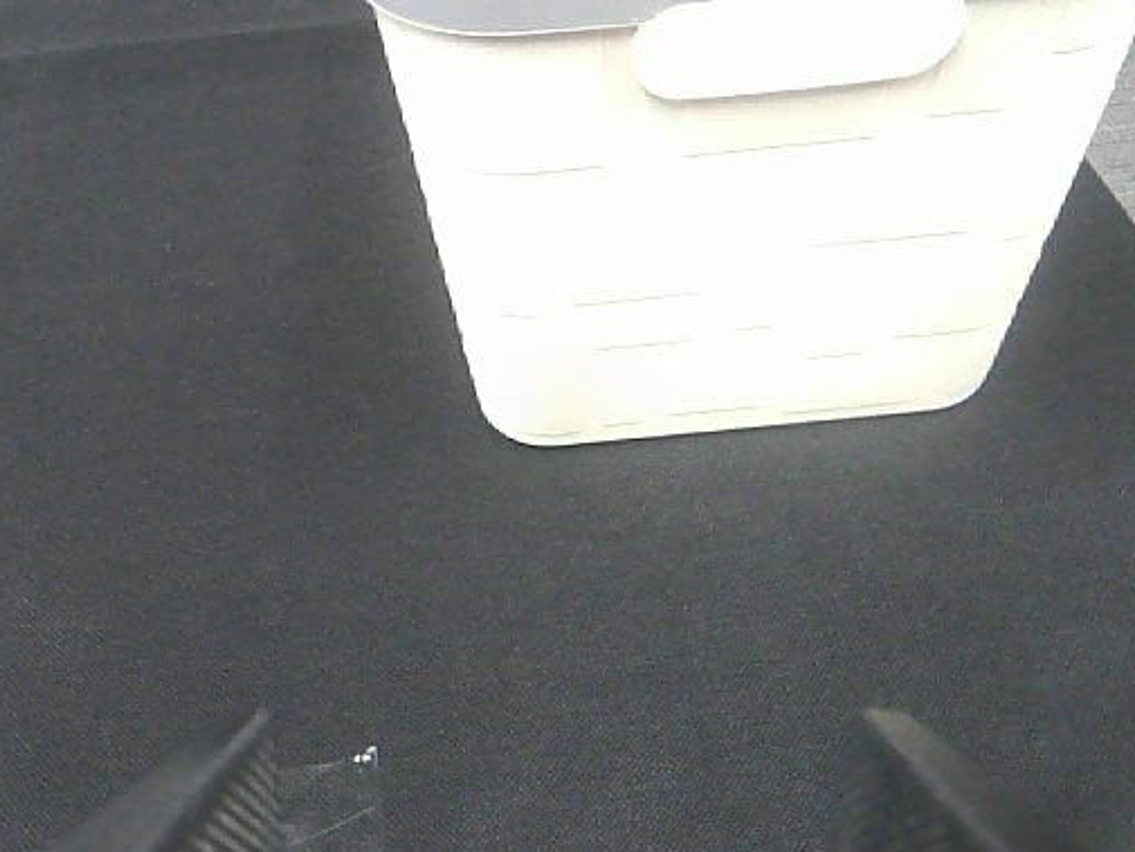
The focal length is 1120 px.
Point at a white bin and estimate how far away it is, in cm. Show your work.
Location: (733, 228)
Opposite edges: (430, 223), (1052, 223)
Size in the image = 1052 − 430 = 622 px
Real size ≈ 21.0 cm
Depth = focal length × real size ÷ size in the image = 1120 × 21.0 ÷ 622 = 37.8 cm
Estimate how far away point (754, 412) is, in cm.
45.5
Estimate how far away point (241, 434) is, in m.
0.48
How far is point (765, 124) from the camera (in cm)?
33.6
